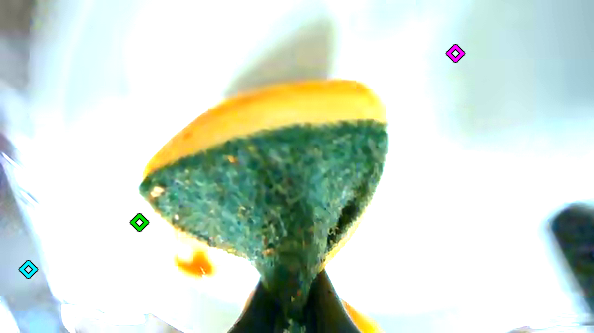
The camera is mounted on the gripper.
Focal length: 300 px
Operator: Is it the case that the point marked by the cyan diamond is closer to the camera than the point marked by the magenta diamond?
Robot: nope
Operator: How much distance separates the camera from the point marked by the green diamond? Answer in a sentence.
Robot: The z-distance from the camera to the point marked by the green diamond is 128 millimetres.
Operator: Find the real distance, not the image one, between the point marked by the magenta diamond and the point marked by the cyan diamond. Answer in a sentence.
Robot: The direct distance between the point marked by the magenta diamond and the point marked by the cyan diamond works out to 200 millimetres.
